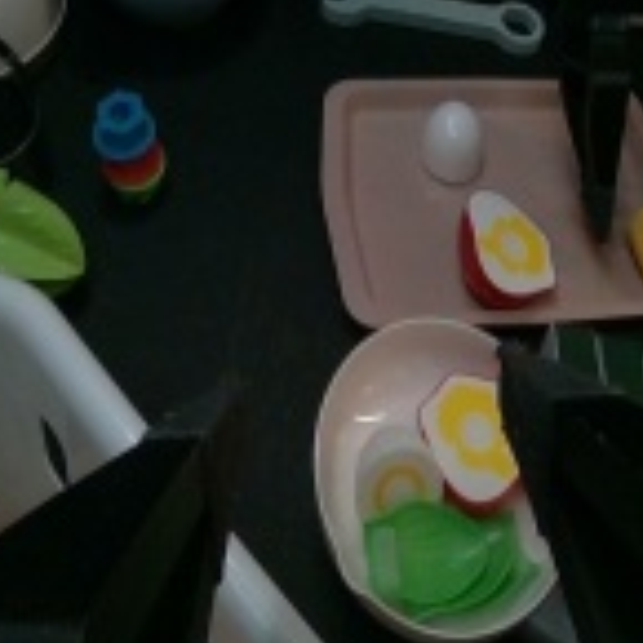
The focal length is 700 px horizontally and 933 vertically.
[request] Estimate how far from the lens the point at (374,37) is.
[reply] 18.8 inches
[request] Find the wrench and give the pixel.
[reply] (436,15)
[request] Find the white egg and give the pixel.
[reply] (454,139)
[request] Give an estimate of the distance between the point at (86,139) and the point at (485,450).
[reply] 10.8 inches
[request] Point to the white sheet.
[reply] There isn't a white sheet in this view.
